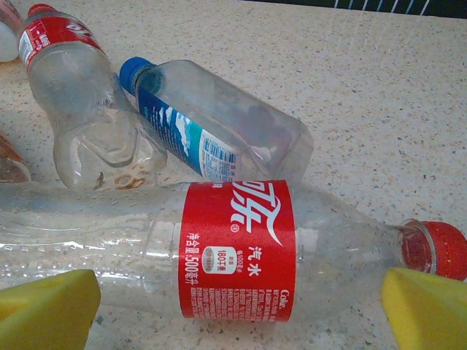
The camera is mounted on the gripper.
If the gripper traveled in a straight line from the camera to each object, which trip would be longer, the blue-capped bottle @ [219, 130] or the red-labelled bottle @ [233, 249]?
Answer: the blue-capped bottle
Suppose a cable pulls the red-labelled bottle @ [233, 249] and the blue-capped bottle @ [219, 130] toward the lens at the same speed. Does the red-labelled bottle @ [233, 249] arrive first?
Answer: yes
